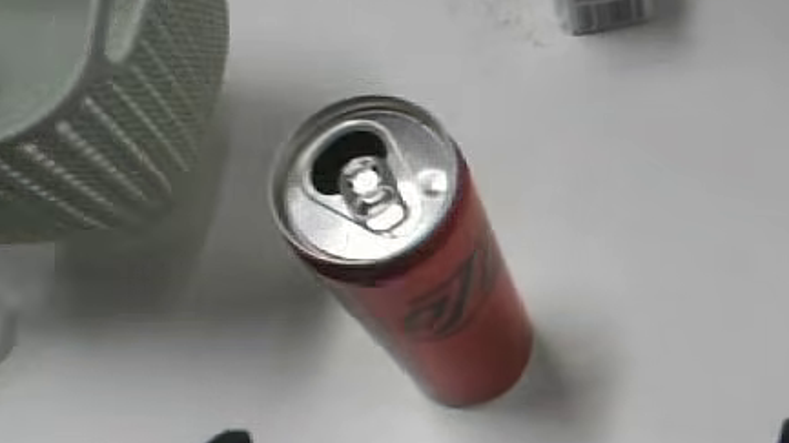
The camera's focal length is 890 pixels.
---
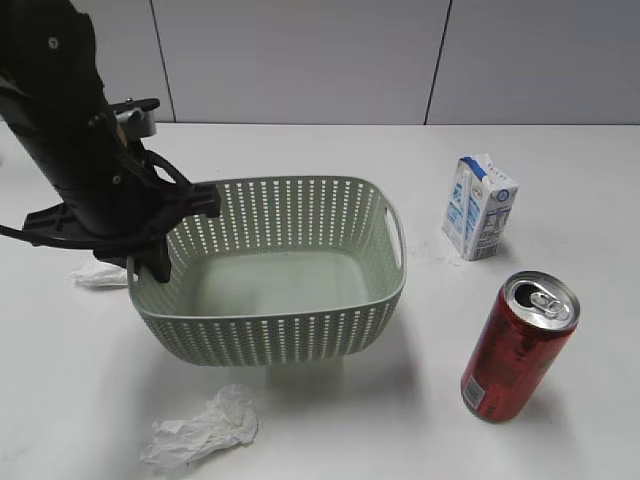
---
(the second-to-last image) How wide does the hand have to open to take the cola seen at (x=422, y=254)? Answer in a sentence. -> Edge to edge, the cola seen at (x=422, y=254) spans 5.8 cm.
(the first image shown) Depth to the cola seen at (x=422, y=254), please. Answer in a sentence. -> Relative to the camera, the cola seen at (x=422, y=254) sits at a depth of 26.6 cm.
